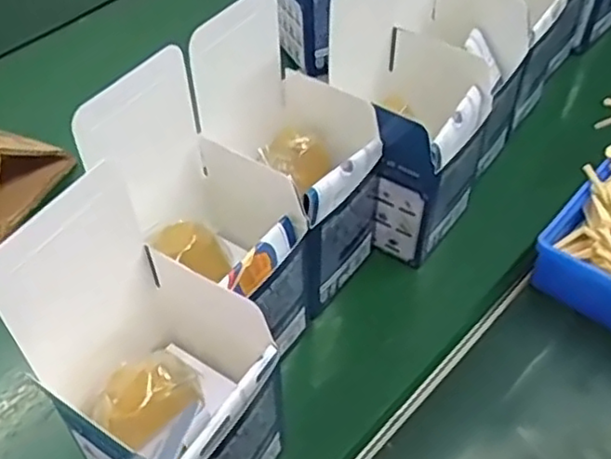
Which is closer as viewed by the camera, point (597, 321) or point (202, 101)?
point (202, 101)

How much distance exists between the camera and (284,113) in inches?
17.39

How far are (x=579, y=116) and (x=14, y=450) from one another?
1.949 feet

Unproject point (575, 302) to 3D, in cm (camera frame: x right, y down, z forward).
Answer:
(17.5, 4.8, 43.8)

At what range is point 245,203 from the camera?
0.43 metres

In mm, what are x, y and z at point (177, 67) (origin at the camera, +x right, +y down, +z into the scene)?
(-69, -87, 352)

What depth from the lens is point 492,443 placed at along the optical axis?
37.7 centimetres

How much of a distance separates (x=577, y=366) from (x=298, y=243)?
193mm

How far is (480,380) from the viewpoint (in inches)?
15.73

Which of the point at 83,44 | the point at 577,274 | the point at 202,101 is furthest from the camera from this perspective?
the point at 83,44

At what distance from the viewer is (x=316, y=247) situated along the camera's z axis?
401 millimetres

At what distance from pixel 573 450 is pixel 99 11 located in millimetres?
615

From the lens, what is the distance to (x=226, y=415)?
0.29 meters

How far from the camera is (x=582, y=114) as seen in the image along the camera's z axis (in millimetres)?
686

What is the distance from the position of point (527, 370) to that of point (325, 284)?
0.445 feet

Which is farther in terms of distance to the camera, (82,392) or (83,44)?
(83,44)

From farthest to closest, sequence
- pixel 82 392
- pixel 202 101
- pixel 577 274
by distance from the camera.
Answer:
pixel 577 274, pixel 202 101, pixel 82 392

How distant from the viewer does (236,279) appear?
348mm

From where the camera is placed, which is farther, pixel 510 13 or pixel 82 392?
pixel 510 13

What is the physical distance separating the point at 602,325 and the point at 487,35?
0.23 m

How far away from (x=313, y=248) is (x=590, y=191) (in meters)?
0.21

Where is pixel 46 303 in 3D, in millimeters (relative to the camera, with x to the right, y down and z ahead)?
(-114, 32, 279)

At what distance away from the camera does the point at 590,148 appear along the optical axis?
26.45 inches
